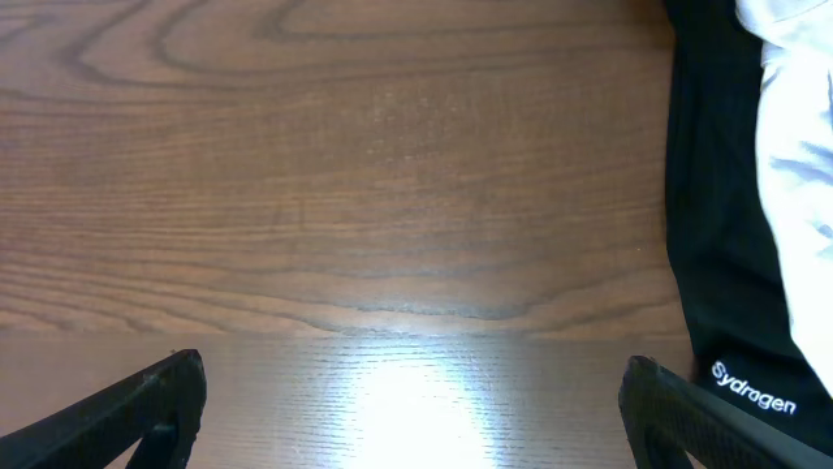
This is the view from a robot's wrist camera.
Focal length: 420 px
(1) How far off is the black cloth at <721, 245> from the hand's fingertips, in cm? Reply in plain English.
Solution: The straight-line distance between the gripper tips and the black cloth at <721, 245> is 24.7 centimeters.
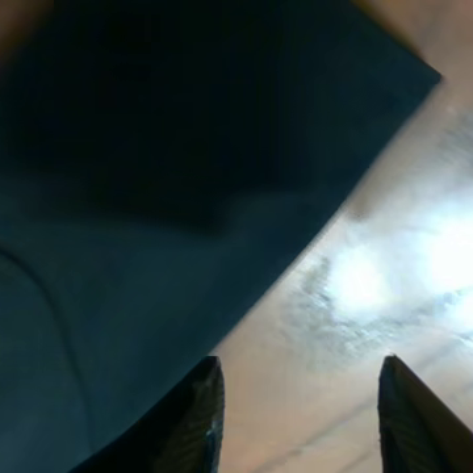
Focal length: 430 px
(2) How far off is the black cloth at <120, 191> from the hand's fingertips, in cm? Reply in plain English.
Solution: The straight-line distance between the gripper tips and the black cloth at <120, 191> is 7.5 centimeters.
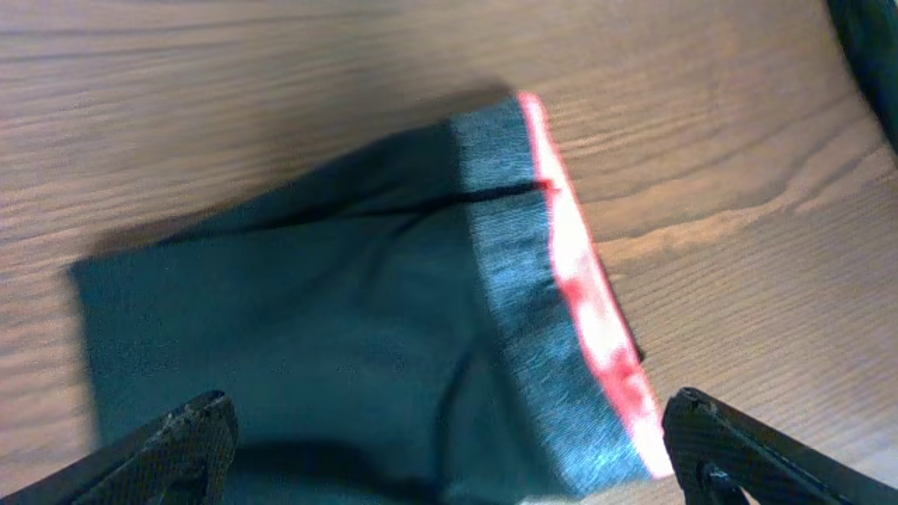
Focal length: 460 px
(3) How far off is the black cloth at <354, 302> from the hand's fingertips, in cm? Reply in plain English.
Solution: The straight-line distance between the gripper tips and the black cloth at <354, 302> is 13.1 centimeters.
